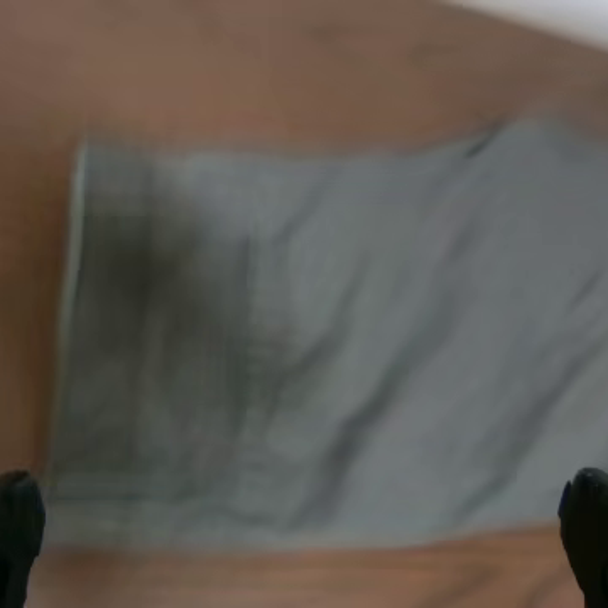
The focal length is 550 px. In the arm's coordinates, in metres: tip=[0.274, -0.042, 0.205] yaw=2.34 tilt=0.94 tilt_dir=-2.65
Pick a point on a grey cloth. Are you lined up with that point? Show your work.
Grey cloth: at (385, 331)
Spot straight below the gripper: (151, 536)
Gap right in the picture ≈ 0.141 m
Gap up in the picture ≈ 0.132 m
Picture right, in the arm's axes = (cos(yaw), sin(yaw)) = (cos(2.34), sin(2.34)) = (-0.696, 0.718)
Picture up, in the arm's axes = (-sin(yaw), cos(yaw)) = (-0.718, -0.696)
Move = gap right × picture right + gap up × picture up = 0.141 × (-0.696, 0.718) + 0.132 × (-0.718, -0.696) = (-0.193, 0.009) m
New position = tip + move = (0.274, -0.042) + (-0.193, 0.009) = (0.081, -0.033) m
Length of the move = √((-0.193)² + 0.009²) = 0.193 m
Lined up (within 0.02 m)? 0.193 ≥ 0.02, so no
